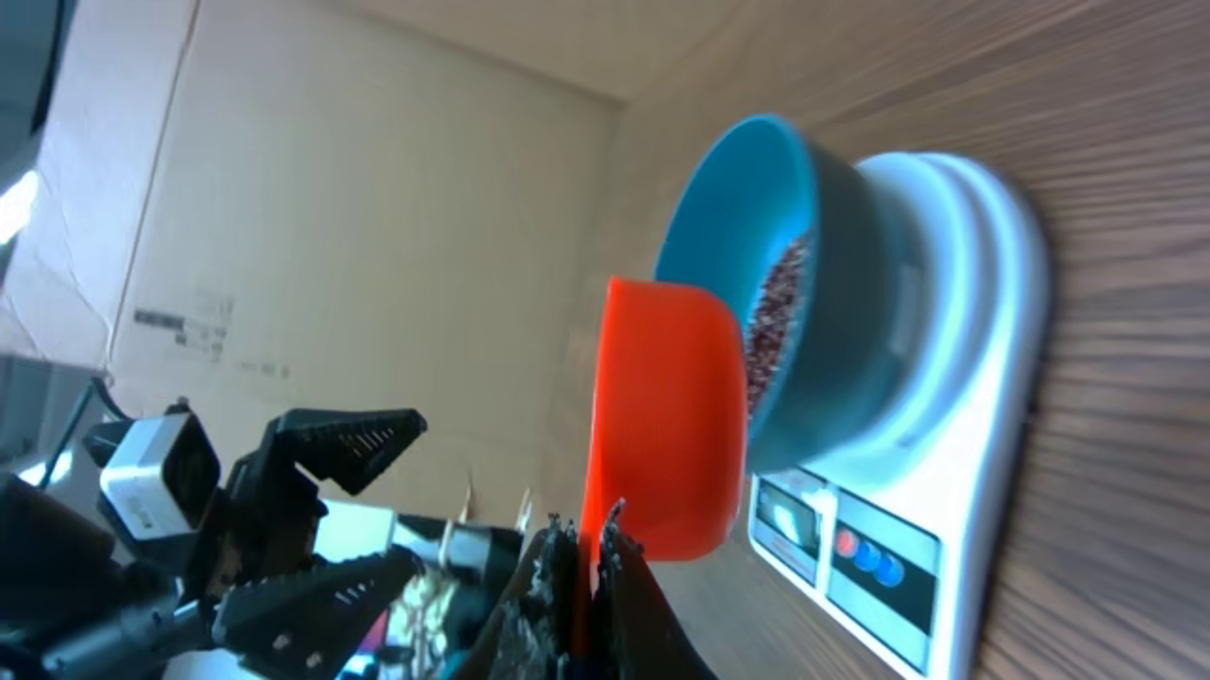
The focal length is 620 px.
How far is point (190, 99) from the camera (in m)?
0.90
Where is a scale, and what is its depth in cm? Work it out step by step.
Location: (872, 520)
Opposite edges: (849, 631), (953, 155)
Size in the image = sqrt((953 - 849)^2 + (631 - 155)^2) = 487 px
Actual size ≈ 21.6 cm
Depth = focal length * actual size / size in the image = 620 * 21.6 / 487 = 27.5 cm
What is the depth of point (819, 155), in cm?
23.0
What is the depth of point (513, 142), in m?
1.00
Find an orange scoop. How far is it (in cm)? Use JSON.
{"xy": [670, 405], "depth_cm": 11.0}
